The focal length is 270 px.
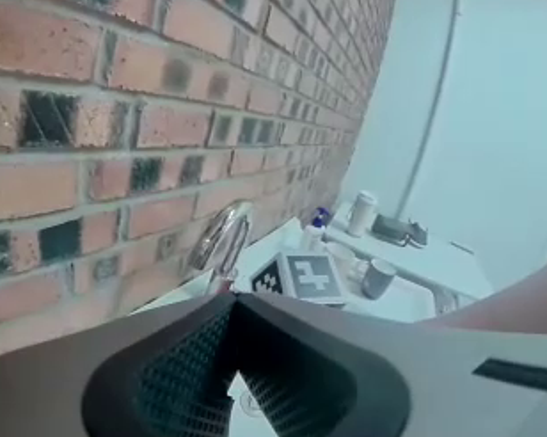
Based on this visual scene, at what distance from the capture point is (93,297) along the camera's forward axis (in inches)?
11.73

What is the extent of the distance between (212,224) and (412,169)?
1.54m

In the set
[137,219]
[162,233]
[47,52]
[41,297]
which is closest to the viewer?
[47,52]

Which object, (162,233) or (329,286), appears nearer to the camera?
(329,286)

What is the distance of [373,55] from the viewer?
1.15 meters

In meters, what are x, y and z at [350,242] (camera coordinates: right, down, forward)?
(0.327, 0.106, 1.147)

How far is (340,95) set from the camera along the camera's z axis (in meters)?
0.85

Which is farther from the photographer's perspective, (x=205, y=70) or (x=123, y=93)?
(x=205, y=70)

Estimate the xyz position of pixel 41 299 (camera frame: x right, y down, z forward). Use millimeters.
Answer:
(-242, 100, 229)

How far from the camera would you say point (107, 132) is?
0.21m

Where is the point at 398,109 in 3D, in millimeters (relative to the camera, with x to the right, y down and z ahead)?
(769, -623, 1456)

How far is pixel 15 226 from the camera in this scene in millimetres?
173

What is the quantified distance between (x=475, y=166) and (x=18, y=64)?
1.85m

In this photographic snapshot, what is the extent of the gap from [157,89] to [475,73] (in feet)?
5.77

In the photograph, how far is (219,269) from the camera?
0.46m

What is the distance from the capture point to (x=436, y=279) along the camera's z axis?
41.92 inches

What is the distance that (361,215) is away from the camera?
1.15 m

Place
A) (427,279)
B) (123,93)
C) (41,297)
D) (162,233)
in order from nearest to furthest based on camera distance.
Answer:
(123,93), (41,297), (162,233), (427,279)

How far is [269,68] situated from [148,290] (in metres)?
0.41

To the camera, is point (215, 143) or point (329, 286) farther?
point (215, 143)

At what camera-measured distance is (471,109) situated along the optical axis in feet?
4.23

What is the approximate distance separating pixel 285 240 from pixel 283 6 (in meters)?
0.64

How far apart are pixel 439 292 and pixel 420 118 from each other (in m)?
0.97
